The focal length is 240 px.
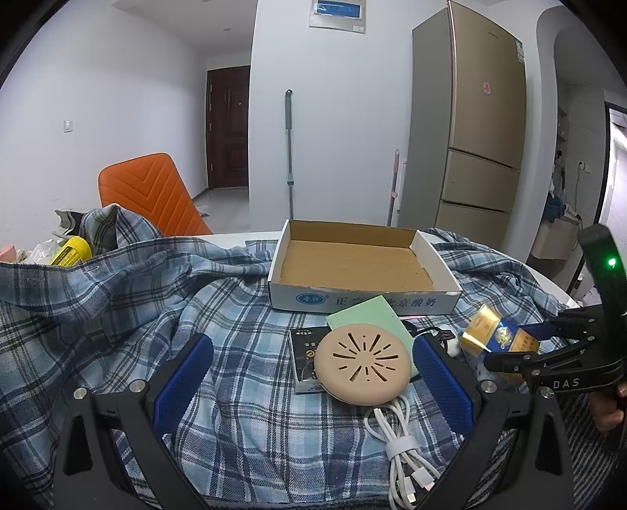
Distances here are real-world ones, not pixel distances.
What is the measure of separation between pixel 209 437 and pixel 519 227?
5.833ft

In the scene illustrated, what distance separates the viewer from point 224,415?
158 mm

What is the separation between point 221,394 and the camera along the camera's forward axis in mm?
175

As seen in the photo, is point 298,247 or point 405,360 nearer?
point 405,360

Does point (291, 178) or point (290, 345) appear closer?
point (290, 345)

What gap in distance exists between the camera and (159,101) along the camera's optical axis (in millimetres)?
1798

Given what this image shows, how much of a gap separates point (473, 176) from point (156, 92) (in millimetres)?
2967

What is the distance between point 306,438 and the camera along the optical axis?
150mm

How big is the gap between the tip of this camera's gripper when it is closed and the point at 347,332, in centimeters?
8.3

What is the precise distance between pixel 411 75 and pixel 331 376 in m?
1.611

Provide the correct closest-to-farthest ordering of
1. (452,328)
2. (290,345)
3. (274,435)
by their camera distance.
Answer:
(274,435) → (290,345) → (452,328)

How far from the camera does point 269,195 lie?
4.567ft

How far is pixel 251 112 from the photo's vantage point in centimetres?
113.2

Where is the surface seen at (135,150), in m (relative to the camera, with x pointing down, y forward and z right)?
(-1.084, 1.625, -1.688)

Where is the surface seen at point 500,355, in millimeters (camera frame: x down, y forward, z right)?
(77, 149, 160)

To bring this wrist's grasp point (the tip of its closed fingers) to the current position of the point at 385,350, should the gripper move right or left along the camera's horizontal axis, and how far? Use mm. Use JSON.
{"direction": "right", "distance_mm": 62}

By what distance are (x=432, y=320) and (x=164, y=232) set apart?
0.883 metres

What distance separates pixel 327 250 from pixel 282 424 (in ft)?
0.963

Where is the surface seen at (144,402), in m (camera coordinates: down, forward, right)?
(0.046, 0.055, -0.056)

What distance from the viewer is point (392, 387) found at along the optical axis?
16.0cm

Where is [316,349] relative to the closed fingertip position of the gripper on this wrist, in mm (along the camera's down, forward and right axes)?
(36, 64, 3)

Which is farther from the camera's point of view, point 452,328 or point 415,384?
point 452,328

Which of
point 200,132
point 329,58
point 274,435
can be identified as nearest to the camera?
point 274,435

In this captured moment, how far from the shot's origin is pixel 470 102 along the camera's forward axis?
708 mm

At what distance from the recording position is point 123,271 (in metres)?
0.186

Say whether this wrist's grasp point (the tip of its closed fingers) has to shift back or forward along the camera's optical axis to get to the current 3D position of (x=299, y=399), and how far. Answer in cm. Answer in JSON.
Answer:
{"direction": "forward", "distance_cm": 5.3}

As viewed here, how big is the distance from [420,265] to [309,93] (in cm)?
121.5
